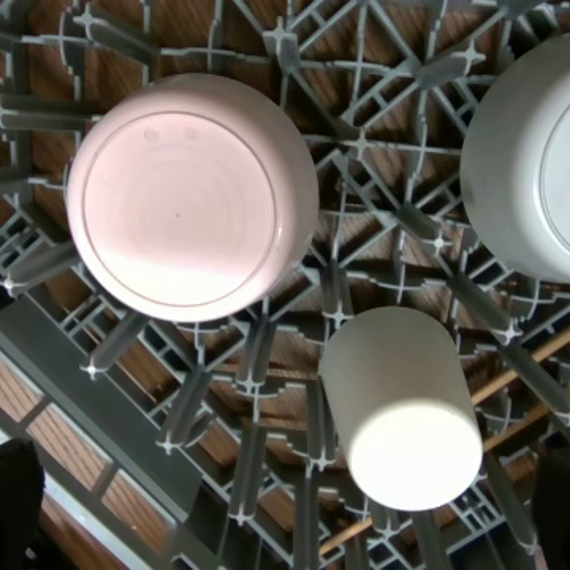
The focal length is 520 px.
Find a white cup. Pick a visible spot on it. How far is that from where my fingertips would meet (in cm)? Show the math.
Where the fingertips would meet: pixel (284, 468), depth: about 9.5 cm
White cup: pixel (395, 385), depth: about 21.8 cm
Forward = object depth - fingertip depth = 21.8 - 9.5 = 12.3 cm
Right of the fingertips: about 4.5 cm
Down from the fingertips: about 0.8 cm
Total distance = sqrt(forward^2 + right^2 + down^2) = sqrt(12.3^2 + 4.5^2 + 0.8^2) = 13.1 cm
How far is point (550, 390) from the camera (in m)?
0.250
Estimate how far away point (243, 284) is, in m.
0.218
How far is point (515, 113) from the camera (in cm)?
20.9
